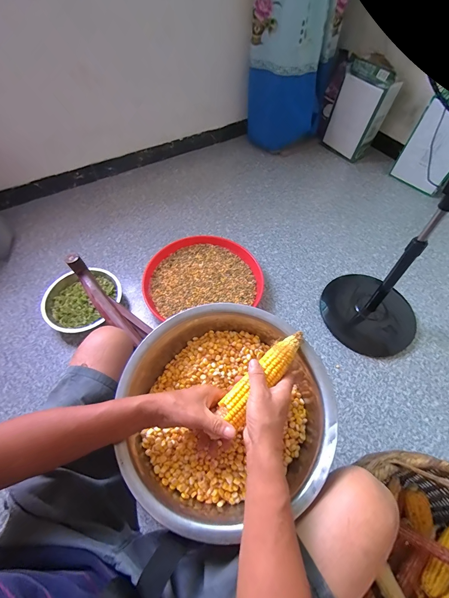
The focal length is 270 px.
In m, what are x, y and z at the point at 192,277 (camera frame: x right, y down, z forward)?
(-0.134, -0.088, 1.121)

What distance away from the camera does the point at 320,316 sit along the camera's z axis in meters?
1.074

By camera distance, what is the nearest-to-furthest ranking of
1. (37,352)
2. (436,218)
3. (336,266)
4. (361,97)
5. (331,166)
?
(436,218)
(37,352)
(336,266)
(361,97)
(331,166)

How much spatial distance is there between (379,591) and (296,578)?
489 mm

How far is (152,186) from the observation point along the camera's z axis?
4.820 feet

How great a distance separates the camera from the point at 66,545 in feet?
1.133

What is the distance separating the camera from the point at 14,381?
88.1 centimetres

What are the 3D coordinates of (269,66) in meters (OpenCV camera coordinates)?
(0.235, -1.204, 1.396)

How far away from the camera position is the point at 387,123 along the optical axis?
166.1 centimetres

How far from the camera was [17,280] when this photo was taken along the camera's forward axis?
3.511 feet

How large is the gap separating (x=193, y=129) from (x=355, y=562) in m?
1.951

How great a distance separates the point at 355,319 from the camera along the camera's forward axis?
1127 mm

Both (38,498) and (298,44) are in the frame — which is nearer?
(38,498)

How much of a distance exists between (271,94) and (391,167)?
80.8cm

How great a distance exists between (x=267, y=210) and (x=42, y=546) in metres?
1.383

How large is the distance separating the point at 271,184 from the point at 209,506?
149.3 cm

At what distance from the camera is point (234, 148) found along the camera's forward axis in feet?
5.528

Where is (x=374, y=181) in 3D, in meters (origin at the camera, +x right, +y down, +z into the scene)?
(0.872, -0.684, 1.572)

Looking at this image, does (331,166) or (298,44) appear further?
(331,166)

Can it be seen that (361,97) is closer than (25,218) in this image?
No

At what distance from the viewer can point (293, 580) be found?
0.279 metres

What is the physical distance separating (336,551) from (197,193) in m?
1.453

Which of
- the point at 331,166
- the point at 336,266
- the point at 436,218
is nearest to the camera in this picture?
the point at 436,218
